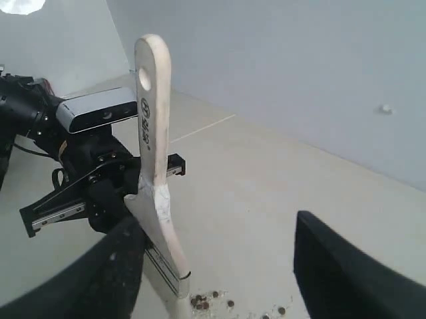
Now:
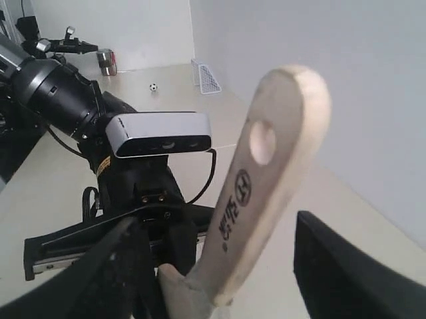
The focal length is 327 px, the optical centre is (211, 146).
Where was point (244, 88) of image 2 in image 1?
[188, 84]
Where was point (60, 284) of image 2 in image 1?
on the gripper
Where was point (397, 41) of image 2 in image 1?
[302, 14]
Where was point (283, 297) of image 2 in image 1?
[268, 229]
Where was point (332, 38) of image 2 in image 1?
[253, 22]
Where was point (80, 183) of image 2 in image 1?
hidden
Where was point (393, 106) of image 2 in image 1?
[311, 65]
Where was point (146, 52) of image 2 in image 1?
[81, 73]
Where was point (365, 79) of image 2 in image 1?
[286, 49]
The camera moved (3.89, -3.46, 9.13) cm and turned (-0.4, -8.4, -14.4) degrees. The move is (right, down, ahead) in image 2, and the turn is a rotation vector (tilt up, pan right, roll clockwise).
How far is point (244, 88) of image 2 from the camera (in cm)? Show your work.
Match in image 1: (188, 84)
Lens distortion: small
With the camera's turn undone = (188, 84) rotated by (0.4, 8.4, 14.4) degrees = (252, 84)
Parallax in x = 252 - 244 = 8 px, too small to triangulate
Estimated depth ~ 118.2 cm
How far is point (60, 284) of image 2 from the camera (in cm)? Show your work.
Match in image 1: it moves with the camera, so can't triangulate
Estimated depth ~ 7.7 cm
